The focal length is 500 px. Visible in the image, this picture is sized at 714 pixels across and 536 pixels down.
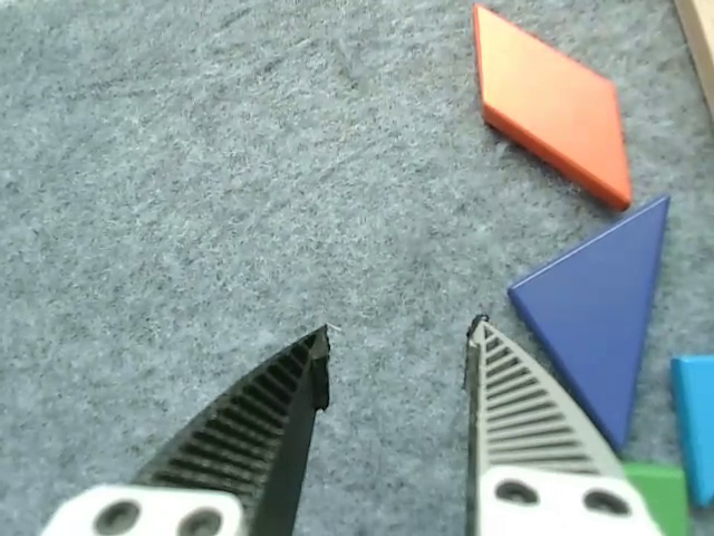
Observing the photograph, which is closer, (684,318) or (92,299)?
(684,318)

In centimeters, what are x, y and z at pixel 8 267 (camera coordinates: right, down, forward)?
(-12.9, 0.0, 18.7)

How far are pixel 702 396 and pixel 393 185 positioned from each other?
0.10 m

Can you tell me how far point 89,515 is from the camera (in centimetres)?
7.0

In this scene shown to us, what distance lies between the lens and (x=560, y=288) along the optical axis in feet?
0.43

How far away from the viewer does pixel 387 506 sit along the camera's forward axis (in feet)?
0.46

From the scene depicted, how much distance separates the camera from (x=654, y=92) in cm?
14.3

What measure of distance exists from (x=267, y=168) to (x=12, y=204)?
0.10 meters

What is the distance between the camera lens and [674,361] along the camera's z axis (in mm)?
125

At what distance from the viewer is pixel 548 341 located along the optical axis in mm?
129

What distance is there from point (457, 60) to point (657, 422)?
0.387 feet

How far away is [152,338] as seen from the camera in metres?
0.17

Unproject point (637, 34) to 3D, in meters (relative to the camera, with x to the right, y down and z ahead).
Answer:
(0.082, -0.069, 0.148)

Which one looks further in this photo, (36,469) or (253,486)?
(36,469)

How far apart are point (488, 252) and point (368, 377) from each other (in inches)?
1.98

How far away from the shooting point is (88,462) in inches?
6.43

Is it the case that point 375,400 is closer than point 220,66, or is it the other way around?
point 375,400

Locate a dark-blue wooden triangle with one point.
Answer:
(598, 317)
